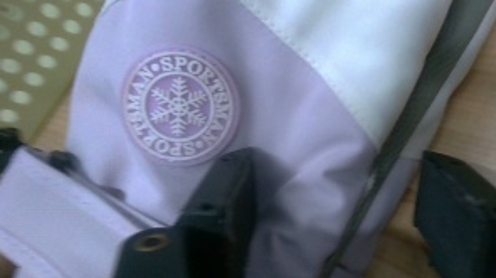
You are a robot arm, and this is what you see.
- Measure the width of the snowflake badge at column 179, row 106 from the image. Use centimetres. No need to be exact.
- roughly 3 centimetres
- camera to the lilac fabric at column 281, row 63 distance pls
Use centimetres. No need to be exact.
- About 10 centimetres from the camera.
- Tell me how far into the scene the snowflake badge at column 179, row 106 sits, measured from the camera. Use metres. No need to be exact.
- The depth is 0.10 metres.
